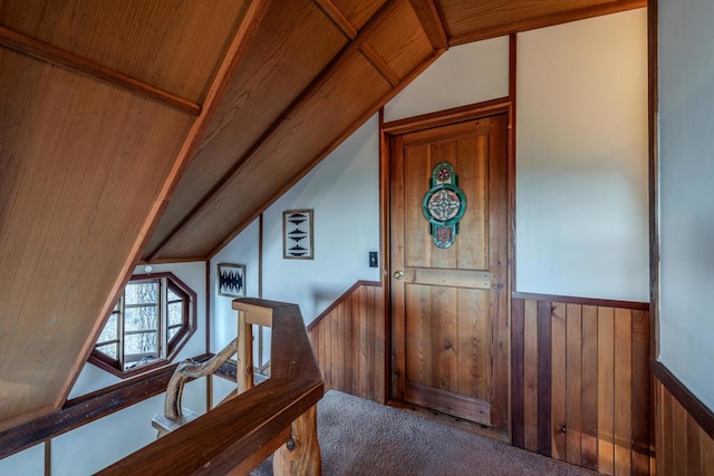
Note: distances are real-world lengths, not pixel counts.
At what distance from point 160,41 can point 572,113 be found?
1.96 meters

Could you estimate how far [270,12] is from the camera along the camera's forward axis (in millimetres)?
1395

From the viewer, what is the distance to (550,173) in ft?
5.82

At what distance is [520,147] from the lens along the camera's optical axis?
185 centimetres

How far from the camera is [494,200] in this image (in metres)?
1.99

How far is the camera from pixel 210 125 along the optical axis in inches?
67.6

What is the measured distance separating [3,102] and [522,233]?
227 cm

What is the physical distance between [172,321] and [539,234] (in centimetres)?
338

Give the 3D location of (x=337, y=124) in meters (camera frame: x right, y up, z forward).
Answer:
(-0.14, 0.81, 2.31)

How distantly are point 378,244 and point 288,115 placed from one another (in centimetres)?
104

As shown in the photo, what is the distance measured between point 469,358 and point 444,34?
2042mm

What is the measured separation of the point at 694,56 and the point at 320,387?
1.49 metres

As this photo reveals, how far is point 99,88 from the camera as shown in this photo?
120 cm

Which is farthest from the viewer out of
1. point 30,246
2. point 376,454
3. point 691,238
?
point 376,454

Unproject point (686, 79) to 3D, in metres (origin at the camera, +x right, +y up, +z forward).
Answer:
(1.10, 0.53, 1.08)

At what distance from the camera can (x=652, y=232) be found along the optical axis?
4.58 ft

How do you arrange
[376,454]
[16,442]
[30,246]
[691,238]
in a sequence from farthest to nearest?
[16,442]
[376,454]
[30,246]
[691,238]

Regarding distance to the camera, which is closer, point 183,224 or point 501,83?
point 501,83

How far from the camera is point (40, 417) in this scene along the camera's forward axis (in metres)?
2.31

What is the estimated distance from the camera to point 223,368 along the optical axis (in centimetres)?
340

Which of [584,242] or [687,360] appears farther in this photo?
[584,242]

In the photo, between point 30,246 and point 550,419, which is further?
point 550,419

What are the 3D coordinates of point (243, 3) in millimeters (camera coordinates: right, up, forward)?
(-443, 916, 1270)
